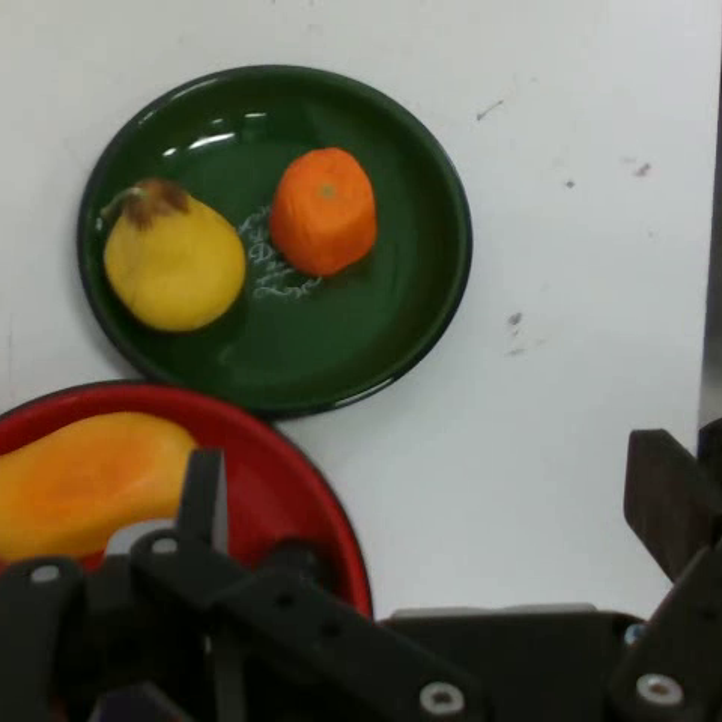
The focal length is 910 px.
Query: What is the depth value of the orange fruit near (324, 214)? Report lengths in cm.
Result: 49.8
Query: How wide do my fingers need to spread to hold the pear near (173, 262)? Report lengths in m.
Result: 0.070
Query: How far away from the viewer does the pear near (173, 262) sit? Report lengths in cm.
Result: 46.1
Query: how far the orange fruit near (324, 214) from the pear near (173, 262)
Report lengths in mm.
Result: 92
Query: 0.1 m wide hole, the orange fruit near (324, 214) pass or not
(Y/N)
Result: Y
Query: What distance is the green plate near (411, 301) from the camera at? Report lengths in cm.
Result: 52.2
